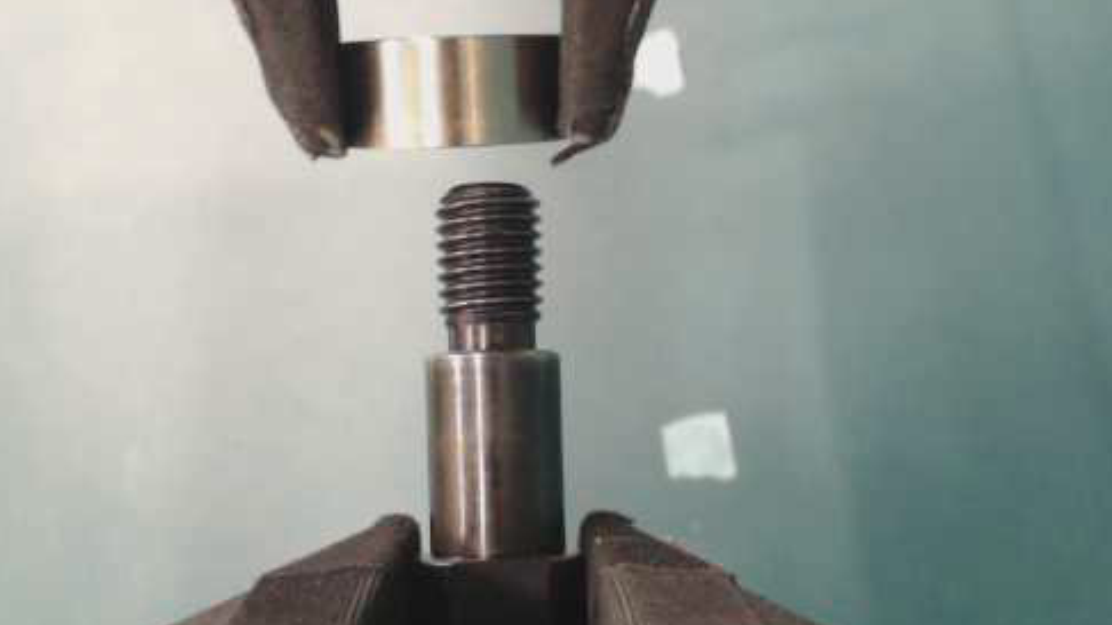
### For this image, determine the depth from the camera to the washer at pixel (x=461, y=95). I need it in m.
0.131

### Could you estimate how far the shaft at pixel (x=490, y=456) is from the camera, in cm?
15.8

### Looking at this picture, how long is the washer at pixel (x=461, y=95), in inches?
0.8

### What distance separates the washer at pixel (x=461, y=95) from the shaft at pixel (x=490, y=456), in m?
0.041

